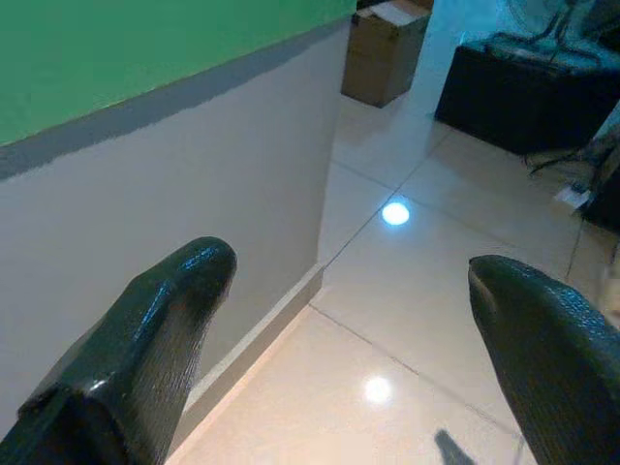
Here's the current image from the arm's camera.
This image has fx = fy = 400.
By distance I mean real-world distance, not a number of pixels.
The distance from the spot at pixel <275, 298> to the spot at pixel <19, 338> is 19.9 inches.
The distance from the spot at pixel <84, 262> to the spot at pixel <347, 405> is 24.3 inches.
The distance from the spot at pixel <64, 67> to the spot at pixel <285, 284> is 23.8 inches.
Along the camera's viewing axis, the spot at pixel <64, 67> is 10.1 inches out.
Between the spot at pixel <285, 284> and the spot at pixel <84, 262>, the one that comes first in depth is the spot at pixel <84, 262>.
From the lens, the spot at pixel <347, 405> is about 31.5 inches away.
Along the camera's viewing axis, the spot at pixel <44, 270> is 12.8 inches out.
